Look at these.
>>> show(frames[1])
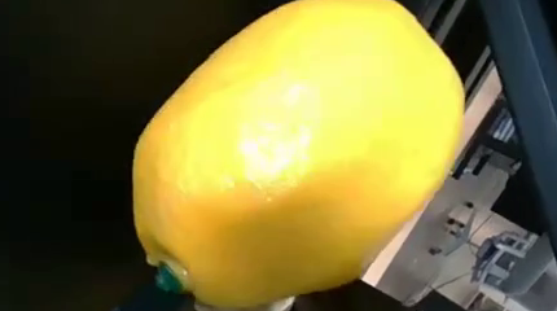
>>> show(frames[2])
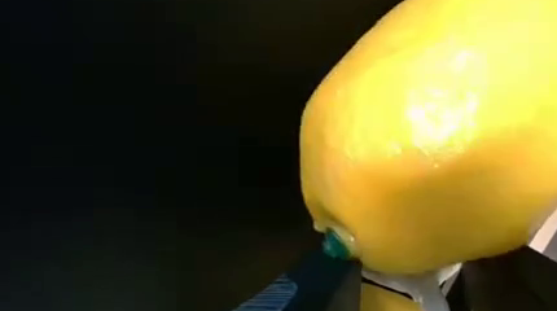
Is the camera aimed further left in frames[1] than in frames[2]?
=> No.
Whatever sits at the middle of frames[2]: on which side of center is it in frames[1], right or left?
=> Left.
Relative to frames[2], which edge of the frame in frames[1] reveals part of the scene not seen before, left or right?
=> Right.
